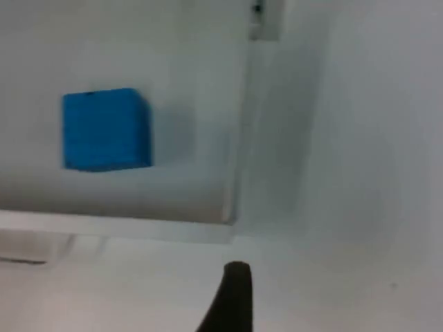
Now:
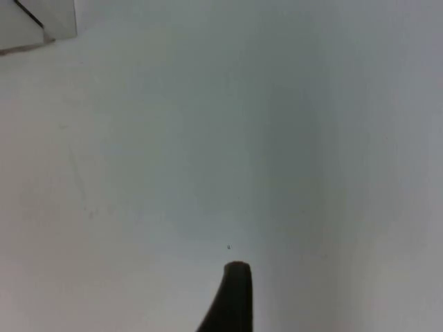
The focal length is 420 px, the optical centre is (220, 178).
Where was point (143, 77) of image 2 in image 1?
[343, 91]
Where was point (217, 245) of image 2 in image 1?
[392, 282]
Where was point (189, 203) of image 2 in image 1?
[369, 230]
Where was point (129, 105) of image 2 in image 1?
[322, 116]
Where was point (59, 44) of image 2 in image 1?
[262, 42]
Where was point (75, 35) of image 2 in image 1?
[281, 37]
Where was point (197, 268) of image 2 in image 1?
[366, 301]
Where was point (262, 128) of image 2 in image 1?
out of view
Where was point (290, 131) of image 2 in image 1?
out of view
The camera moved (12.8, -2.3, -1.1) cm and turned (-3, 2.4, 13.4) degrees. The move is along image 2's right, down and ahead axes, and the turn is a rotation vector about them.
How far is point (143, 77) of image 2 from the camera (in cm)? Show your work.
Match in image 1: (343, 91)
Lens distortion: small
Without the rotation = (343, 91) rotated by (3, -2.4, -13.4) degrees = (300, 45)
Disparity in x = 300 - 143 = 157 px
Pixels from centre = 300 - 220 = 80 px
Depth = (focal length * move right - pixels from centre * move ahead) / disparity = (420 * 12.8 - 80 * (-1.1)) / 157 = (5376 - (-88)) / 157 = 5464 / 157 = 34.8 cm
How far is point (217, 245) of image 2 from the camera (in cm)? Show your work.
Match in image 1: (392, 282)
Lens distortion: small
Without the rotation = (392, 282) rotated by (3, -2.4, -13.4) degrees = (387, 218)
Disparity in x = 387 - 217 = 170 px
Pixels from centre = 387 - 220 = 167 px
Depth = (focal length * move right - pixels from centre * move ahead) / disparity = (420 * 12.8 - 167 * (-1.1)) / 170 = (5376 - (-183.7)) / 170 = 5559.7 / 170 = 32.7 cm
